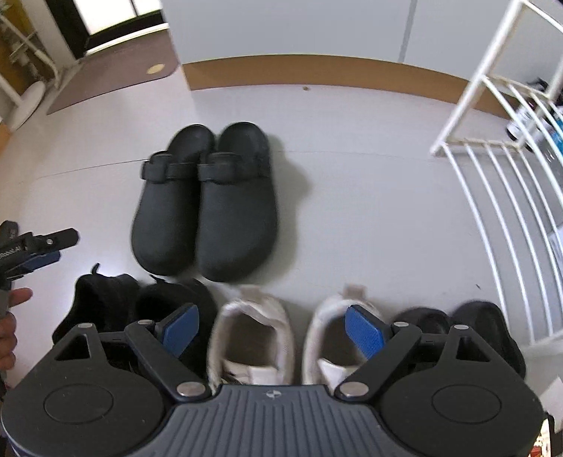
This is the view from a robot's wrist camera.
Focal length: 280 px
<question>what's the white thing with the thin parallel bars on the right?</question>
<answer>It's a white metal rack.</answer>
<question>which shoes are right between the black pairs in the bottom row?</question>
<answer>The pair of white shoes sits between the black pairs in the bottom row.</answer>
<question>Tell which is farther away: the brown baseboard at <315, 82> or point <333, 46>. Format: JSON</question>
<answer>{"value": "brown baseboard at <315, 82>"}</answer>
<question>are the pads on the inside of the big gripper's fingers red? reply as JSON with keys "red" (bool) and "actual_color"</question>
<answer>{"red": false, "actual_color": "blue"}</answer>
